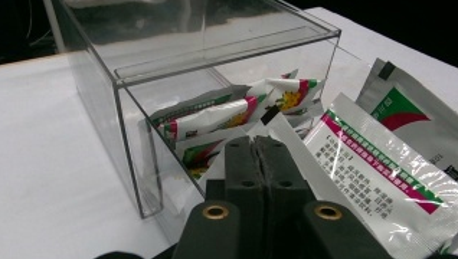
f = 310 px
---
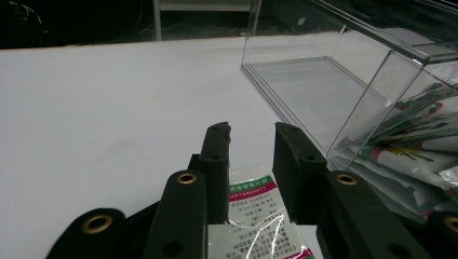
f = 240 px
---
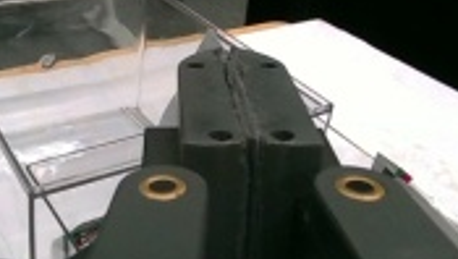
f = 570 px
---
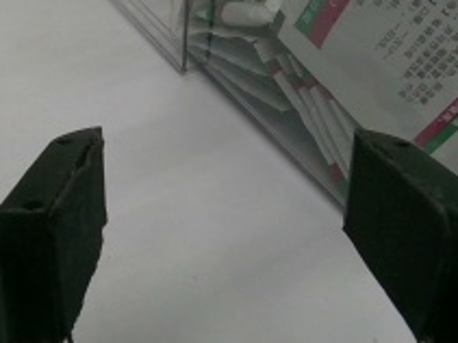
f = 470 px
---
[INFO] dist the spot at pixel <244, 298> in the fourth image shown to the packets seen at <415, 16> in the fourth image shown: 10.6cm
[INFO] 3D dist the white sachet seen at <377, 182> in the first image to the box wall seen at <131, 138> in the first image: 12.1cm
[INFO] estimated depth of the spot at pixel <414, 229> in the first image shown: 12.2cm
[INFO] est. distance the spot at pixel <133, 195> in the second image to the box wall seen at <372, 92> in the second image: 17.0cm
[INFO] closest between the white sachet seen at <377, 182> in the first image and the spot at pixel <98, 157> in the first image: the white sachet seen at <377, 182> in the first image
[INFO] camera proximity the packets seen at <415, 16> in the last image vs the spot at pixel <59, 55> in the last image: the packets seen at <415, 16> in the last image
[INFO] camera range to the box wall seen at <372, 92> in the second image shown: 14.2cm
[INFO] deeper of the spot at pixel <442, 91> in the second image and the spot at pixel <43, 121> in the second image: the spot at pixel <43, 121> in the second image
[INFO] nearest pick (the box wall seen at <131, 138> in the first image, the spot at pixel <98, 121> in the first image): the box wall seen at <131, 138> in the first image
